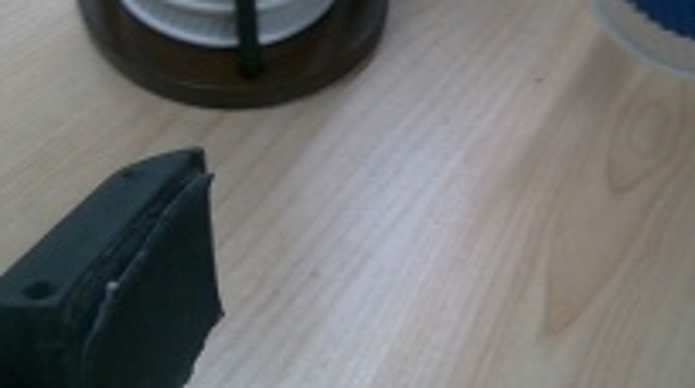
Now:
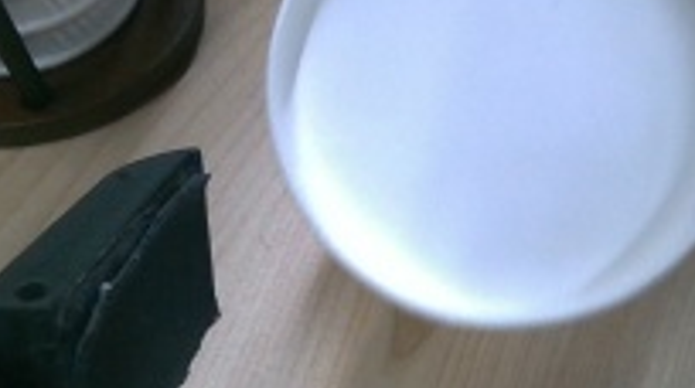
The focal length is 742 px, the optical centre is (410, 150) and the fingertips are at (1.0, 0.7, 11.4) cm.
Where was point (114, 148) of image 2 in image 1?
[305, 121]
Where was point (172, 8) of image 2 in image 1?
[363, 7]
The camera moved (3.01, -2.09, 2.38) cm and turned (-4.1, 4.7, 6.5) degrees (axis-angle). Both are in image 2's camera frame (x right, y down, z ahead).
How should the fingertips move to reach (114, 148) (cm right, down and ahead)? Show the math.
In image 1: (305, 121)
Lens distortion: small
Without the rotation = (305, 121) rotated by (4.1, -4.7, -6.5) degrees = (236, 83)
Shift in x = 236 - 114 = 122 px
Pixels from centre = 236 - 410 = -174 px
Depth = (focal length × move right - pixels from centre × move ahead) / shift = (742 × 3.01 - (-174) × 2.38) / 122 = (2233.42 - (-414.12)) / 122 = 2647.54 / 122 = 21.7 cm
Right of the camera = (x - centre x) × depth / focal length = (114 - 410) × 21.7 / 742 = -8.7 cm
Down from the camera = (y - centre y) × depth / focal length = (148 - 150) × 21.7 / 742 = -0.1 cm
Offset = (right, down, depth) - fingertips = (-8.7, -0.1, 21.7) - (1.0, 0.7, 11.4) = (-9.7, -0.8, 10.3) cm
Between the fingers? no
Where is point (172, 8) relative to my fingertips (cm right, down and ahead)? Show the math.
In image 1: (363, 7)
Lens distortion: small
Without the rotation = (363, 7) rotated by (4.1, -4.7, -6.5) degrees = (281, -41)
Shift in x = 281 - 172 = 109 px
Pixels from centre = 281 - 410 = -129 px
Depth = (focal length × move right - pixels from centre × move ahead) / shift = (742 × 3.01 - (-129) × 2.38) / 109 = (2233.42 - (-307.02)) / 109 = 2540.44 / 109 = 23.3 cm
Right of the camera = (x - centre x) × depth / focal length = (172 - 410) × 23.3 / 742 = -7.5 cm
Down from the camera = (y - centre y) × depth / focal length = (8 - 150) × 23.3 / 742 = -4.5 cm
Offset = (right, down, depth) - fingertips = (-7.5, -4.5, 23.3) - (1.0, 0.7, 11.4) = (-8.5, -5.2, 11.9) cm
Between the fingers? no
